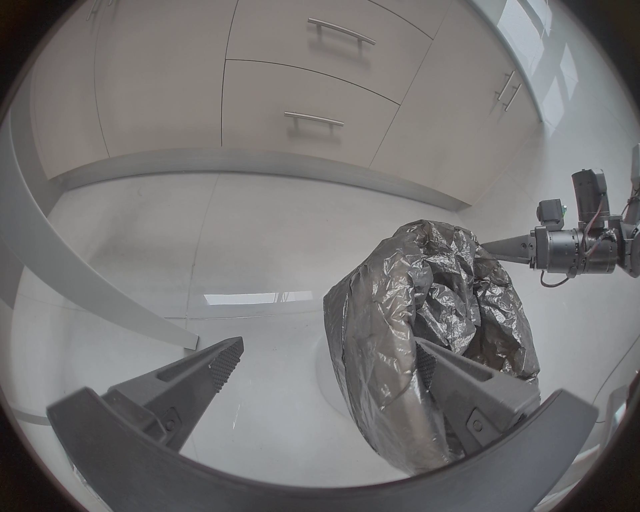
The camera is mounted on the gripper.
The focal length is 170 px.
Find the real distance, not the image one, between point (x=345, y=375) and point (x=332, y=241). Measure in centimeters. 37.0 cm.
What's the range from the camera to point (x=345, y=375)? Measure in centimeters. 9.8 cm.
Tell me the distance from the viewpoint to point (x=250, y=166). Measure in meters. 0.505 m.
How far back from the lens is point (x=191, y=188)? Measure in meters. 0.417 m.
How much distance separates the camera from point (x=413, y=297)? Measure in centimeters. 8.3 cm.
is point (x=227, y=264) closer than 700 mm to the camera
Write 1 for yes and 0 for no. 1
